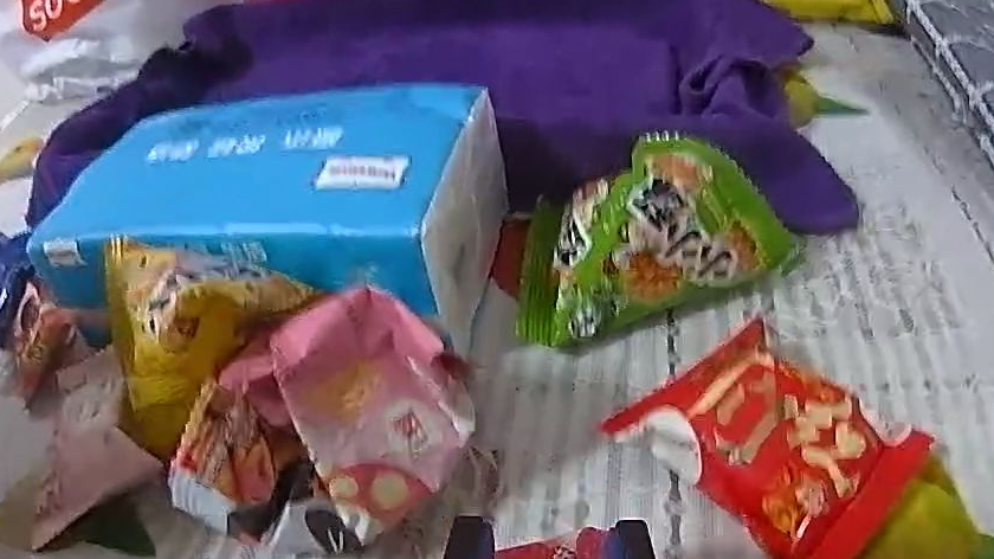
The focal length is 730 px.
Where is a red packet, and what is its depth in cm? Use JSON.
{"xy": [781, 445], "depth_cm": 16.8}
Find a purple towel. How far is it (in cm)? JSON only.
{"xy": [583, 60], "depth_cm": 36.7}
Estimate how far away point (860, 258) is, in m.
0.24
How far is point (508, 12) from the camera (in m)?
0.41
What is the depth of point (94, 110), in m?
0.33
